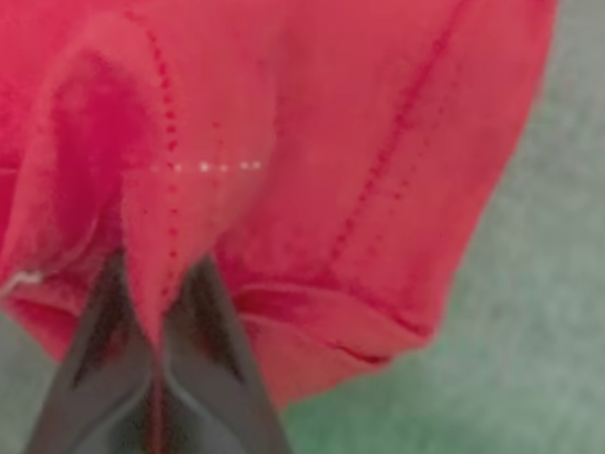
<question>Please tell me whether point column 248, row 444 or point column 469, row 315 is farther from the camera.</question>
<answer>Point column 469, row 315</answer>
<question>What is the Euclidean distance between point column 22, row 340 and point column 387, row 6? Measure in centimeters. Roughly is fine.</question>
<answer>8 centimetres</answer>
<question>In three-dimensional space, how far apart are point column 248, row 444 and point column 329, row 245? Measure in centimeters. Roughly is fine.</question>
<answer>5 centimetres</answer>
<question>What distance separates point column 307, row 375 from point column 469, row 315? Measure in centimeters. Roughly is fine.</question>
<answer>3 centimetres</answer>
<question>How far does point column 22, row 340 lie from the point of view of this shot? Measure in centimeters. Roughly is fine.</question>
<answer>11 centimetres</answer>
